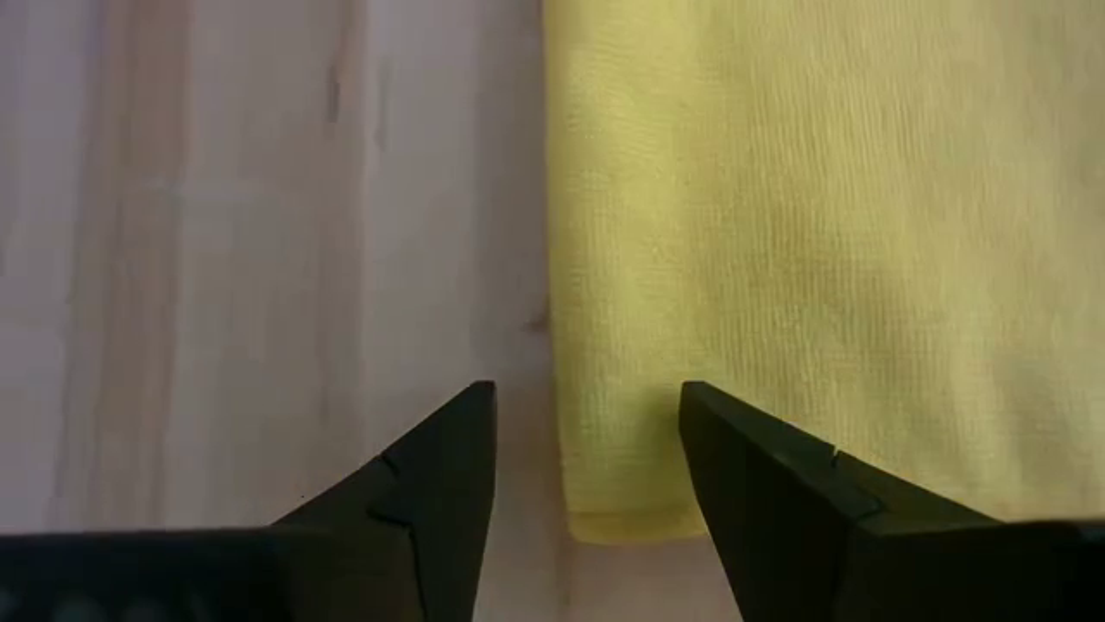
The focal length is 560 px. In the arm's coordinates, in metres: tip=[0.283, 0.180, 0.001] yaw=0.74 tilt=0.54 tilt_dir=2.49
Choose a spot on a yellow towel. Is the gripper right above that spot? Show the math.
Yellow towel: pixel (826, 163)
Going straight down, the gripper lands at: (603, 401)
Gap right in the picture: about 0.050 m
Gap up in the picture: about 0.052 m
Picture right, in the arm's axes = (cos(yaw), sin(yaw)) = (cos(0.74), sin(0.74)) = (0.738, 0.674)
Picture up, in the arm's axes = (-sin(yaw), cos(yaw)) = (-0.674, 0.738)
Move = gap right * picture right + gap up * picture up = 0.050 * (0.738, 0.674) + 0.052 * (-0.674, 0.738) = (0.002, 0.072) m
Target = tip + move = (0.283, 0.180) + (0.002, 0.072) = (0.285, 0.252) m
Length of the move = sqrt(0.002^2 + 0.072^2) = 0.072 m
Lined up (within 0.02 m)? 0.072 >= 0.02, so no
